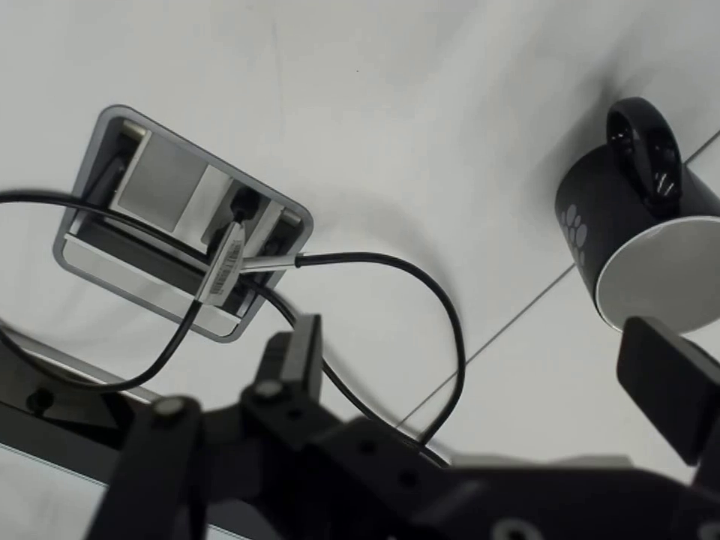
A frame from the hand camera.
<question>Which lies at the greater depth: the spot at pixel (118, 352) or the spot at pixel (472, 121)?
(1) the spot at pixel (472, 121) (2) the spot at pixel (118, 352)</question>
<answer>2</answer>
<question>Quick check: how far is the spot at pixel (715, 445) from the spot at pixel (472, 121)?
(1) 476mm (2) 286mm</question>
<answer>2</answer>
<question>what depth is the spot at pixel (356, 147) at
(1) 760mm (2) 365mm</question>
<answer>2</answer>
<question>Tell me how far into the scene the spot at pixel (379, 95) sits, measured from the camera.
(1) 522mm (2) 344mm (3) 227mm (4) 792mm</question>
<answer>2</answer>
